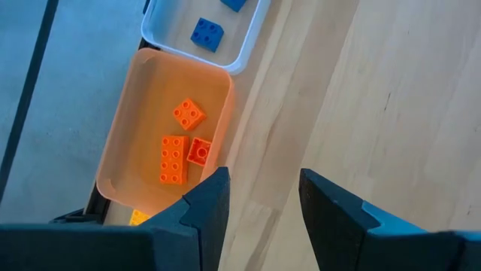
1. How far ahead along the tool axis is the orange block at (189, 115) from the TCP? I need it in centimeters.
21 cm.
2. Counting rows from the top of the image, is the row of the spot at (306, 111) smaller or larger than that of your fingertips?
Smaller.
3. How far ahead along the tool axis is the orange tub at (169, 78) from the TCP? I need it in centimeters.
25 cm.
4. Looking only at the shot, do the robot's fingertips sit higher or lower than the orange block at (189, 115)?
Lower.
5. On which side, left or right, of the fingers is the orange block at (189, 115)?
Left.
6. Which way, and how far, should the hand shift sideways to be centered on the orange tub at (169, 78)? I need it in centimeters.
11 cm left.
